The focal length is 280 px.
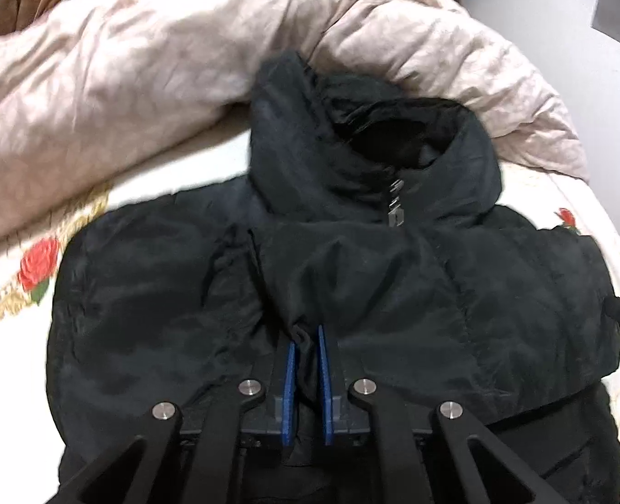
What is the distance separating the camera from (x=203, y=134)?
12.91 inches

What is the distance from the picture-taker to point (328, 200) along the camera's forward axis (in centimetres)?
21.5

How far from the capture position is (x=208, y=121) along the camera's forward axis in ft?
0.997

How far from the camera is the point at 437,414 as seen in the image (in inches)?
2.51

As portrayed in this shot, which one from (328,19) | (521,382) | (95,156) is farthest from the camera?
(328,19)

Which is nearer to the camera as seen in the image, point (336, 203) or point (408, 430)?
point (408, 430)

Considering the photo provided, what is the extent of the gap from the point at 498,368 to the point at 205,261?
0.175 meters

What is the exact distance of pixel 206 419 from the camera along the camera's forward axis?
6.4cm

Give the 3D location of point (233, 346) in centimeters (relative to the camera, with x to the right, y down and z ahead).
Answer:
(-3.5, 4.3, 12.1)

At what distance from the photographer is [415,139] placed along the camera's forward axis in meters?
0.233

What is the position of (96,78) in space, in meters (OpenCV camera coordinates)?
(-0.198, -0.164, 0.165)

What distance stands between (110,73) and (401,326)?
316 mm

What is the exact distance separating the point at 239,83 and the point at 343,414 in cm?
34.0

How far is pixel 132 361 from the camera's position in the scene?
4.06 inches

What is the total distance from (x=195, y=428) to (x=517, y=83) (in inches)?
24.14

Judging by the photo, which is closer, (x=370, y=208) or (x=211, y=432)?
(x=211, y=432)

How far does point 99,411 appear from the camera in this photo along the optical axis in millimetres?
78
